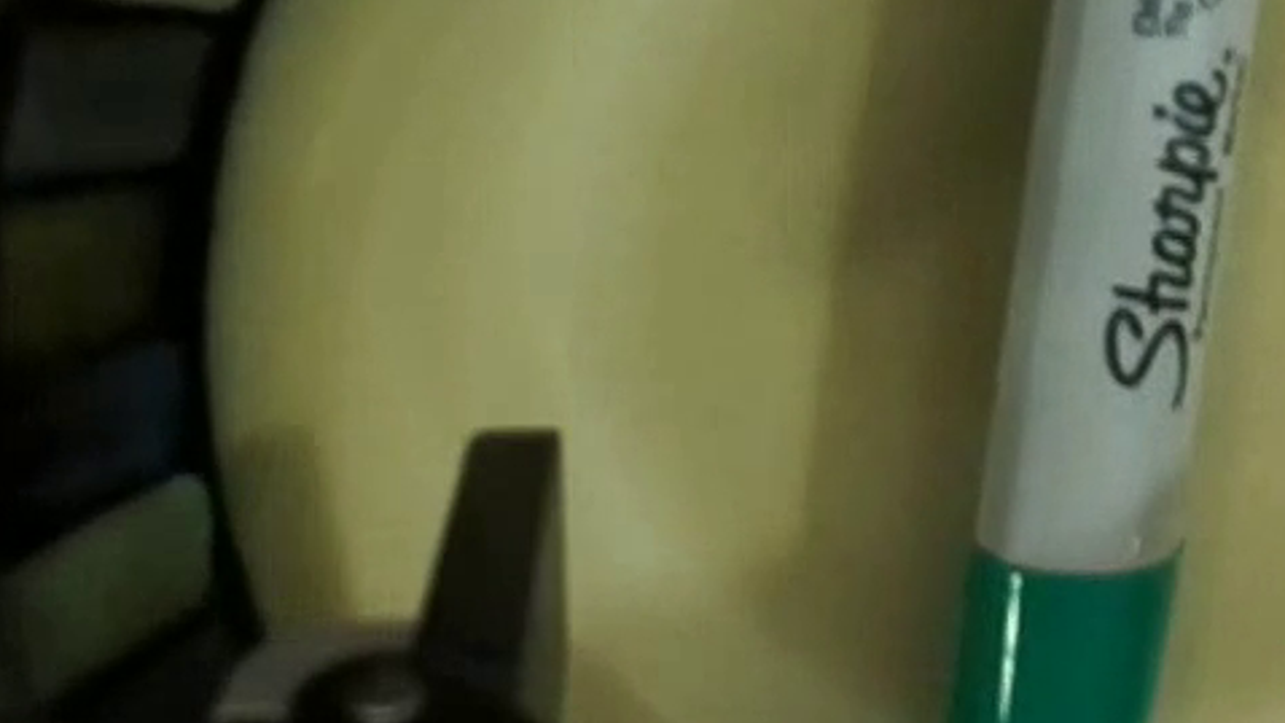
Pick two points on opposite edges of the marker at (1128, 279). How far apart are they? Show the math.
Physical size ≈ 1.7 cm
Endpoints: (1012, 262), (1209, 292)
Size in pixels = sqrt((1209 - 1012)^2 + (292 - 262)^2) = 199 px
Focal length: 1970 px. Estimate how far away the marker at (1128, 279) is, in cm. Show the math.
Distance from the camera = focal length * physical size / size in pixels = 1970 * 1.7 / 199 = 16.8 cm
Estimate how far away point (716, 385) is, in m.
0.188
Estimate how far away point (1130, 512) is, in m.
0.178
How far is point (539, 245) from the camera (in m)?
0.179
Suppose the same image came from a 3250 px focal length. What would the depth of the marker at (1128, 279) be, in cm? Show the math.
Distance from the camera = focal length * physical size / size in pixels = 3250 * 1.7 / 199 = 27.8 cm
